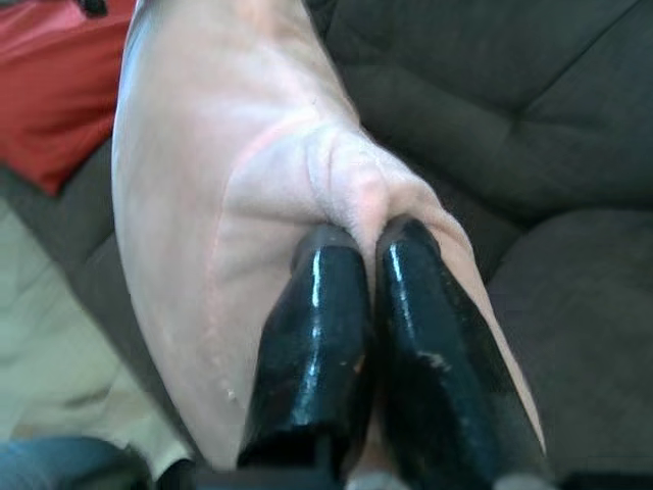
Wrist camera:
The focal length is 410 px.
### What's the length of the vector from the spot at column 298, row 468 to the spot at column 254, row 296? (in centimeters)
5.0 cm

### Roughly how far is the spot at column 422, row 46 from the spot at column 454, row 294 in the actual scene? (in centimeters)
64.2 cm

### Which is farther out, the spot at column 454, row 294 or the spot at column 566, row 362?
the spot at column 566, row 362

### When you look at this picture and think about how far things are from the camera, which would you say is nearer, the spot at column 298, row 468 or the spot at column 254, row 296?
the spot at column 298, row 468

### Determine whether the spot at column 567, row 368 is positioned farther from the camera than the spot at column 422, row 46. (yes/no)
no

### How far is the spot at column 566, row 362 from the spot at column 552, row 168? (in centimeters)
28.4 cm

